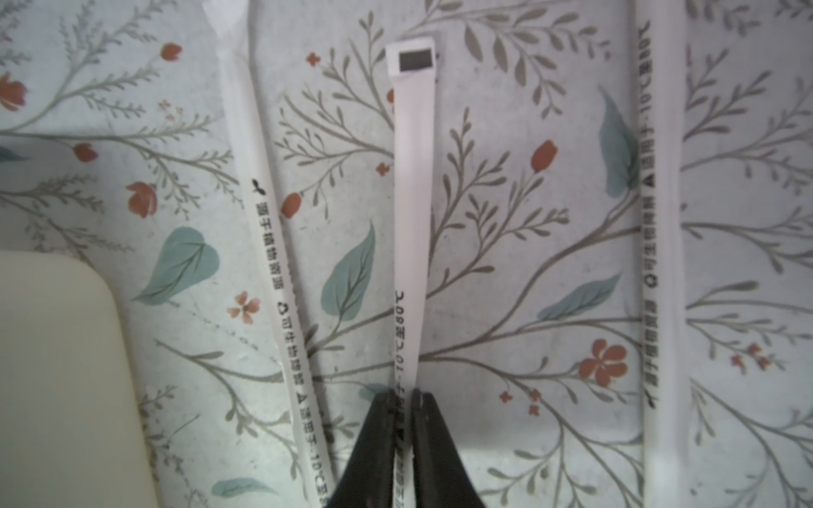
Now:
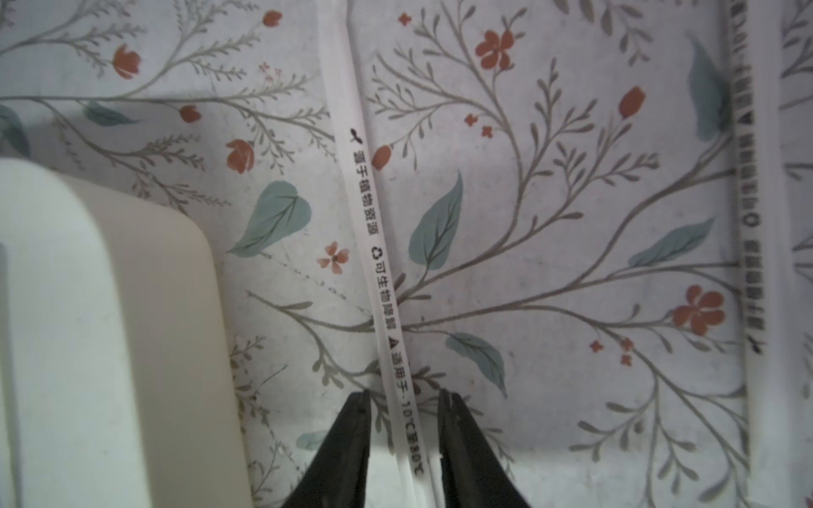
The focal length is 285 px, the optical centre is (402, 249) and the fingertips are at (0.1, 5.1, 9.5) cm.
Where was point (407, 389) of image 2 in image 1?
[316, 442]
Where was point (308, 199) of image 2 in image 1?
[216, 246]
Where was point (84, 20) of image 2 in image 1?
out of view
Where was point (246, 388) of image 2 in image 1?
[158, 437]
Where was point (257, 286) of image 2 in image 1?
[165, 335]
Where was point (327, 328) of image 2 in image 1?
[240, 378]
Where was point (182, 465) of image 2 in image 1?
out of view
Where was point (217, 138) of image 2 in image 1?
[116, 179]
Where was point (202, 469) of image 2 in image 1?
out of view
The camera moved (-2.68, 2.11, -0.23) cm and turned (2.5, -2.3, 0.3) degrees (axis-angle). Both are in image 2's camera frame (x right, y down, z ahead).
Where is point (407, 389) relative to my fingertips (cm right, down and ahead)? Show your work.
Same point in image 1: (316, 442)
Lens distortion: small
With the camera's turn undone = (316, 442) rotated by (-2.5, 2.3, -0.3) degrees = (327, 459)
Shift in x = 327 - 407 = -80 px
Pixels from centre = 327 - 402 = -75 px
Depth = (focal length * move right - pixels from centre * move ahead) / shift = (285 * (-2.68) - (-75) * (-0.23)) / (-80) = (-763.8 - 17.25) / (-80) = -781.05 / (-80) = 9.8 cm
Right of the camera: about 0.2 cm
Down from the camera: about 4.5 cm
From the fingertips = (right, down, depth) - fingertips = (0.2, 4.5, 9.8) - (0.1, 5.1, 9.5) = (0.1, -0.6, 0.3) cm
Is that point where the fingertips would close? yes
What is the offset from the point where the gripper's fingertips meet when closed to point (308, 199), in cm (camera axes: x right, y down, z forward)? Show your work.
Same point in image 1: (216, 246)
Lens distortion: small
With the camera's turn undone = (216, 246) rotated by (-2.5, 2.3, -0.3) degrees = (232, 259)
Shift in x = 232 - 308 = -76 px
Pixels from centre = 232 - 402 = -170 px
Depth = (focal length * move right - pixels from centre * move ahead) / shift = (285 * (-2.68) - (-170) * (-0.23)) / (-76) = (-763.8 - 39.1) / (-76) = -802.9 / (-76) = 10.6 cm
Right of the camera: about -3.5 cm
Down from the camera: about -1.7 cm
From the fingertips = (right, down, depth) - fingertips = (-3.5, -1.7, 10.6) - (0.1, 5.1, 9.5) = (-3.6, -6.8, 1.1) cm
Is that point where the fingertips would close? no
